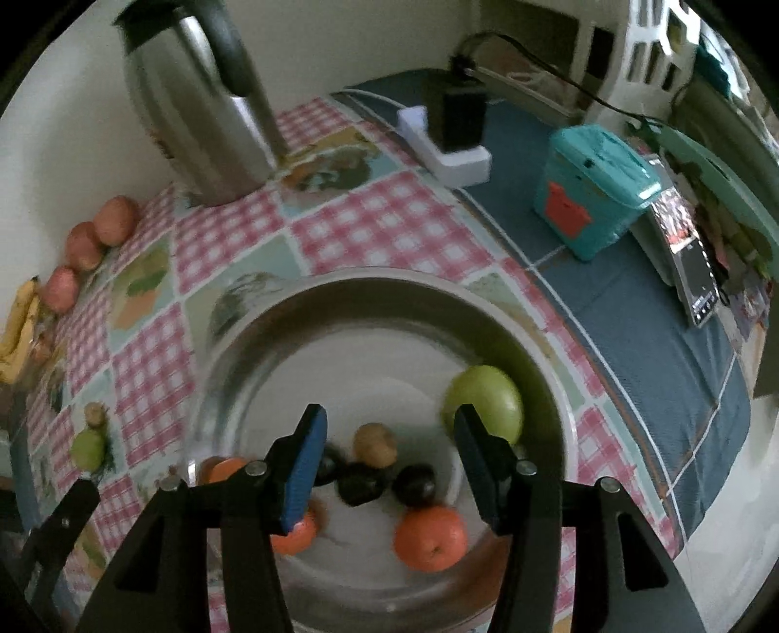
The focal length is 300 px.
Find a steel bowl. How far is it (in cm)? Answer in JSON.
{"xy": [491, 312], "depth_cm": 15.9}
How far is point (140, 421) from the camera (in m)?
0.190
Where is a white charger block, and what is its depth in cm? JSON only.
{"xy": [462, 169], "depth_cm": 21.9}
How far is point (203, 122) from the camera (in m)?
0.178
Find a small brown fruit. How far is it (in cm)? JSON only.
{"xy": [375, 442], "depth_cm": 15.0}
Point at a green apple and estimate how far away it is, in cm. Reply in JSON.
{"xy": [486, 401], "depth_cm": 13.9}
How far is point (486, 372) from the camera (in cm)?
14.6
